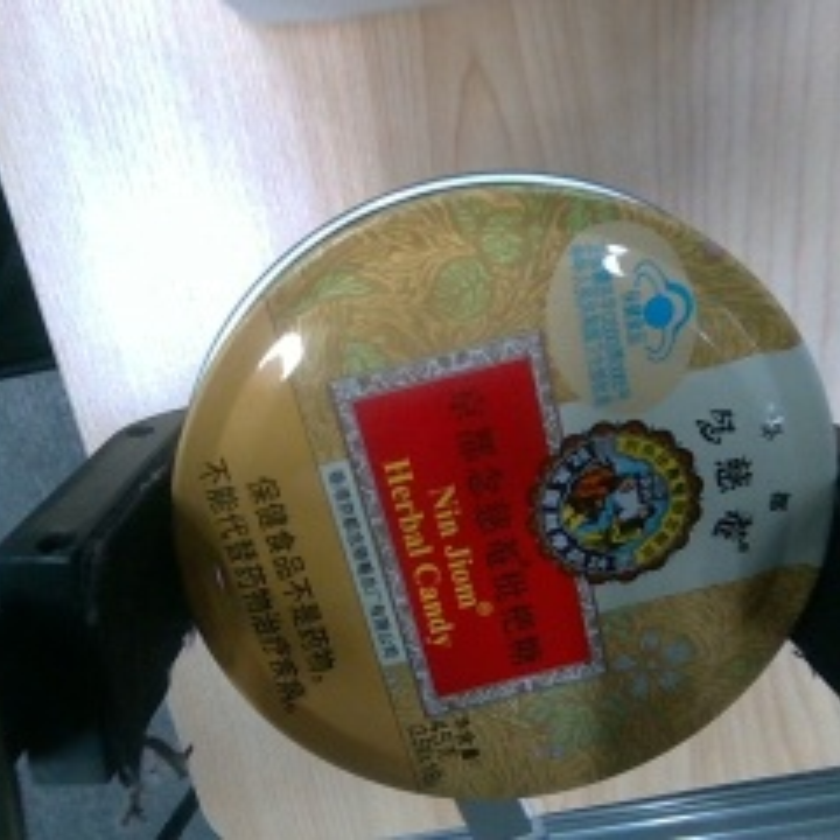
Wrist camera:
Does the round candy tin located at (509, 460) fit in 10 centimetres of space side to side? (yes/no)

yes

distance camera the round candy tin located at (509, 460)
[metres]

0.074 metres

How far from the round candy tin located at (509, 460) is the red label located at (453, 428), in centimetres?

0.6 centimetres

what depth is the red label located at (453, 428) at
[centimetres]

7.3 centimetres

